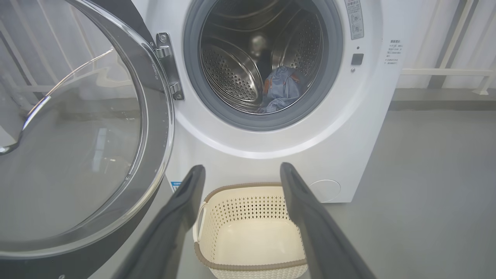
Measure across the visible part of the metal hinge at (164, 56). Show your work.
Real size ~ 13.4 cm
Opposite edges: (159, 33), (175, 99)
Size in pixels = sqrt((175 - 159)**2 + (99 - 33)**2) = 68 px
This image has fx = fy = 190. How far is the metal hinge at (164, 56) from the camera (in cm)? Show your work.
Depth = focal length * real size / size in pixels = 190 * 13.4 / 68 = 37.4 cm
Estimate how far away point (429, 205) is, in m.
0.578
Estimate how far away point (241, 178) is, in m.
0.535
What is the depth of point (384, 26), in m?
0.329
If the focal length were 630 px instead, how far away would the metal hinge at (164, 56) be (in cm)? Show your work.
Depth = focal length * real size / size in pixels = 630 * 13.4 / 68 = 124.1 cm
